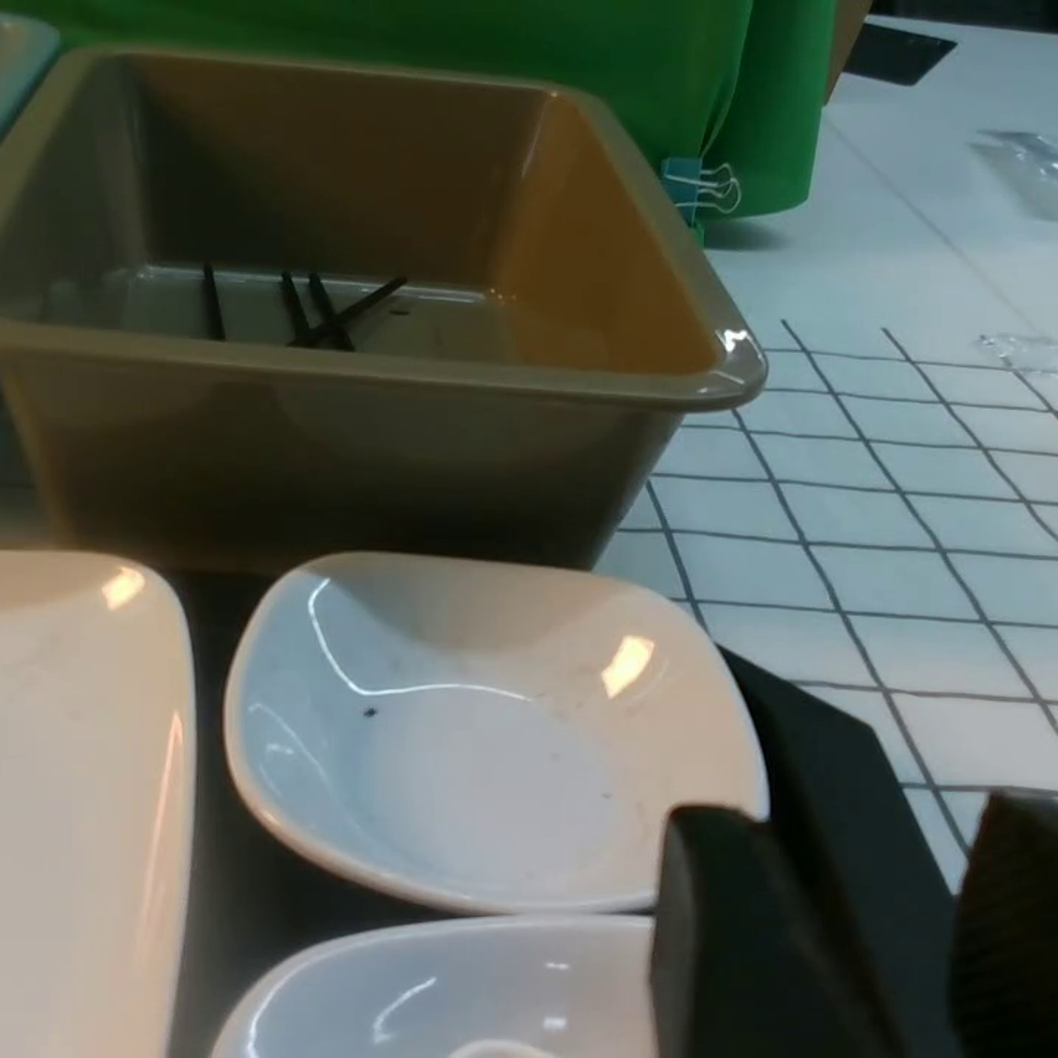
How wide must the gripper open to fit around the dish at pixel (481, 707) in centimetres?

13.3 centimeters

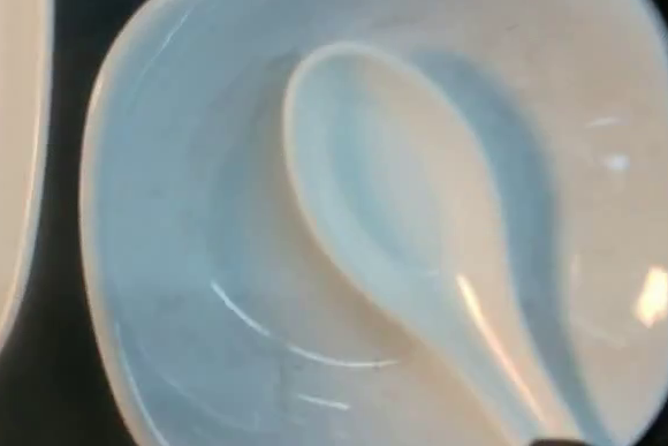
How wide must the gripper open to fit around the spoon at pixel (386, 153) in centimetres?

3.9 centimeters

